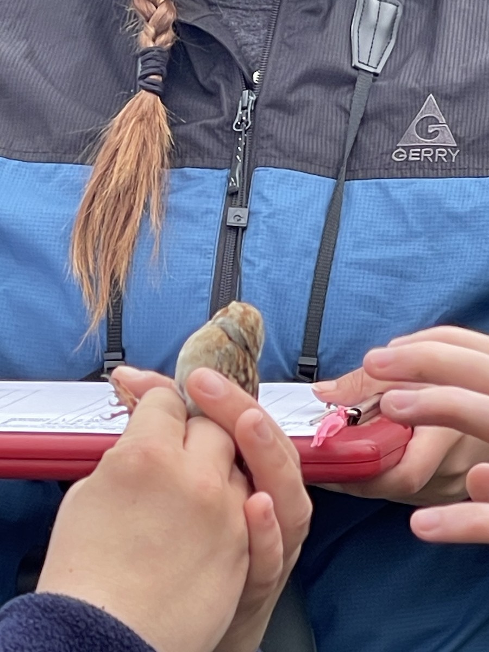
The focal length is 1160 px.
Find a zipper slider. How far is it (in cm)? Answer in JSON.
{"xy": [242, 137], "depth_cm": 69.8}
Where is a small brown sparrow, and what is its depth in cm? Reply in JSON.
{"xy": [215, 353], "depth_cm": 50.3}
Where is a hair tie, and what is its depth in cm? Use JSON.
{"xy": [152, 68], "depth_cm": 70.6}
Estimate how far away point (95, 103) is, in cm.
73.0
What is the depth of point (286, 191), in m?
0.690
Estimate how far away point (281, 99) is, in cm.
70.1
